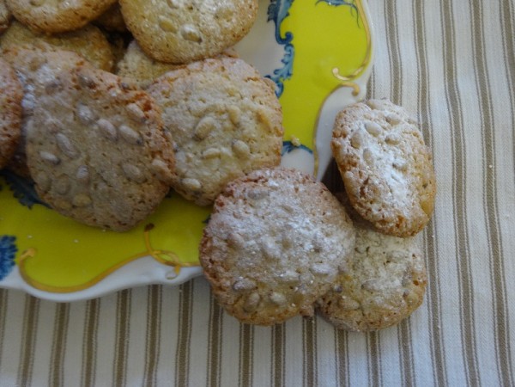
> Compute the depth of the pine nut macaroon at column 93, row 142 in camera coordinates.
9.7 inches
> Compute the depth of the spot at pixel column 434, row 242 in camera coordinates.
11.4 inches
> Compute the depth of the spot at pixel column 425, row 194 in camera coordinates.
10.5 inches
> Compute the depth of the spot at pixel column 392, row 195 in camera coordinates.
10.0 inches
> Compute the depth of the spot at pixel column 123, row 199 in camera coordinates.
9.8 inches
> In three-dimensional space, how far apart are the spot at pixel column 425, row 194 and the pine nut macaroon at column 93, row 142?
4.4 inches
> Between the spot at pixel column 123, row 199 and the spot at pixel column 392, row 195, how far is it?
3.4 inches
